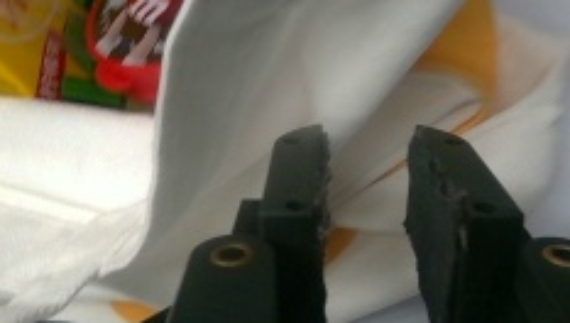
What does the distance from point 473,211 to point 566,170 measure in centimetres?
12.3

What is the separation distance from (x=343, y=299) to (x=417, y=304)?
0.024 m

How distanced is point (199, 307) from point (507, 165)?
0.136 metres

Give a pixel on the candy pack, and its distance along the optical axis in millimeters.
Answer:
(133, 13), 160 millimeters

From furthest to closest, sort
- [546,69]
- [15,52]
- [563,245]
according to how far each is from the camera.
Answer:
[546,69]
[15,52]
[563,245]

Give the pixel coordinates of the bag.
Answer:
(324, 3)

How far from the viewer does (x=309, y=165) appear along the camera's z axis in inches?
3.52

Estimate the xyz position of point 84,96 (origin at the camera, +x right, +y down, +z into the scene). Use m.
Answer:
(-0.066, -0.022, 0.180)

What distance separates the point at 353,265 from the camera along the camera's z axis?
166 mm

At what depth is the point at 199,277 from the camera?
6.8 centimetres

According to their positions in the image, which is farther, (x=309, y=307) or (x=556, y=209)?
(x=556, y=209)

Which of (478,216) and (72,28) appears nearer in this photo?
(478,216)

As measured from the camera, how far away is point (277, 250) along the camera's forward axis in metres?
0.076

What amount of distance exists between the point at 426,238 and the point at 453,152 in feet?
0.051

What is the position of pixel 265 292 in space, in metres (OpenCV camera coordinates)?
(-0.002, 0.016, 0.065)

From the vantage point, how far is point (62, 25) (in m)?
0.169

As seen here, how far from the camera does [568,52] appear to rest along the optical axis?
196 millimetres

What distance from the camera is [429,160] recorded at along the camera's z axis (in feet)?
0.296

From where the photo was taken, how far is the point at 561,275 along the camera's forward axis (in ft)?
0.211
